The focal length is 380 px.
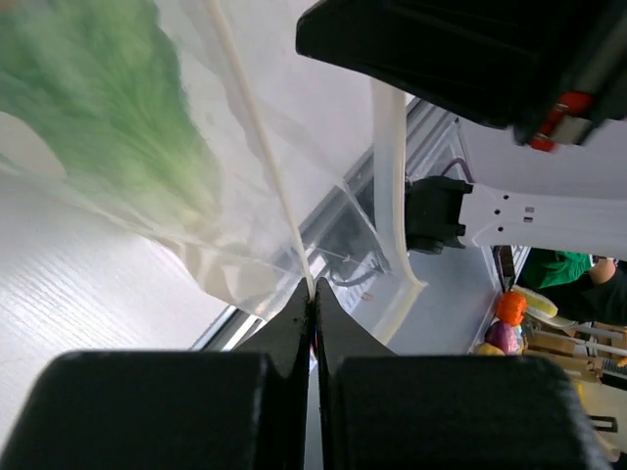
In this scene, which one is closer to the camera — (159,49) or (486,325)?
(159,49)

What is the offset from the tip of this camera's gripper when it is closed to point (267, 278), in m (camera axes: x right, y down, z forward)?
(-0.052, 0.027, 0.270)

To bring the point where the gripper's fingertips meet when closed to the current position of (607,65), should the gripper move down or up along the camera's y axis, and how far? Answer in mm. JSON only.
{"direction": "up", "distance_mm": 69}

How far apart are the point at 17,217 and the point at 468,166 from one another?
2.360 feet

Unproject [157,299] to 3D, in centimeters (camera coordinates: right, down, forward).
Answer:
(-14.6, 5.6, 34.9)

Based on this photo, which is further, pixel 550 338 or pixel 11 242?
pixel 550 338

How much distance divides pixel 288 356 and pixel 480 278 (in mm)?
852

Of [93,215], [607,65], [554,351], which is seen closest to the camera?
[607,65]

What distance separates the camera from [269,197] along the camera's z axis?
0.414m

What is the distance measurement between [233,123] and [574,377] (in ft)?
13.932

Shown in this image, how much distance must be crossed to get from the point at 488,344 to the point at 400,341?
0.349 metres

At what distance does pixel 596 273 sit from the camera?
1307mm

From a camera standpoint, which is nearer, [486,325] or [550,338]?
[486,325]

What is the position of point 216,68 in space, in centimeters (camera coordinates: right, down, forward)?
(-9.4, -15.9, 35.6)

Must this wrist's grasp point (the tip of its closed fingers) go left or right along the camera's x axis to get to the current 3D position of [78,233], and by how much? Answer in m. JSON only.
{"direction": "left", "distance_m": 0.186}

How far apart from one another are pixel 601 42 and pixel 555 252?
1.378 metres

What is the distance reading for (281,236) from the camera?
1.403 ft

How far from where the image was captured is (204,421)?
0.103 feet

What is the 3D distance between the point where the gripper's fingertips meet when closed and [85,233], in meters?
0.239

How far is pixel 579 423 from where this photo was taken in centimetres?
3.3

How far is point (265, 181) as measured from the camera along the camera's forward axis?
41.0cm

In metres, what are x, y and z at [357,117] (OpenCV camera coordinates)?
(0.055, -0.165, 0.519)

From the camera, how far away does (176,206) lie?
1.127 feet

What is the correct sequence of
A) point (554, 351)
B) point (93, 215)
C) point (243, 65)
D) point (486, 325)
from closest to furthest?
point (93, 215) → point (243, 65) → point (486, 325) → point (554, 351)

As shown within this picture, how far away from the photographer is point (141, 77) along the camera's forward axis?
1.011ft

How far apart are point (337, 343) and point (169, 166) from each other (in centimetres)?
29.5

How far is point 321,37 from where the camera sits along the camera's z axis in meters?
0.147
